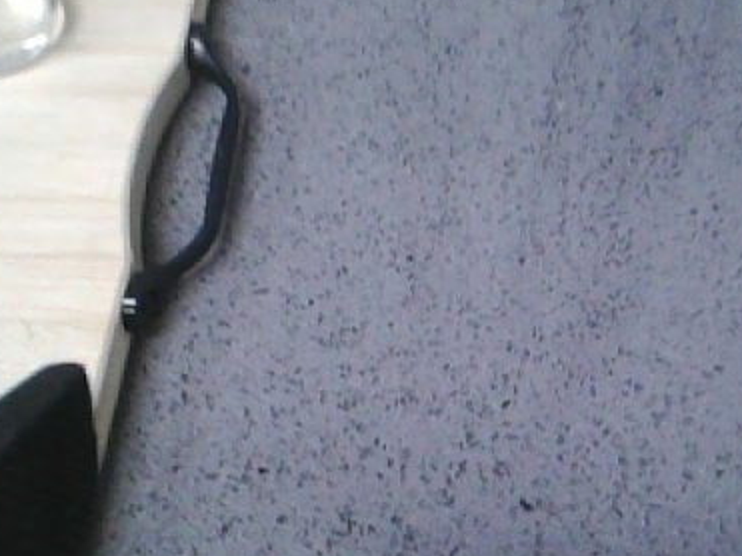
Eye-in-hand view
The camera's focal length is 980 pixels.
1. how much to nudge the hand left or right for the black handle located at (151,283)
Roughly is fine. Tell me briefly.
Just about 9 cm to the left.
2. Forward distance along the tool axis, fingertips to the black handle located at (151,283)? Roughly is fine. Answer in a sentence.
It's 16 cm.
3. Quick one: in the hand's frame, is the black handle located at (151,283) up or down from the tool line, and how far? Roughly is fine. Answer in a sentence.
Move the gripper 6 cm down.
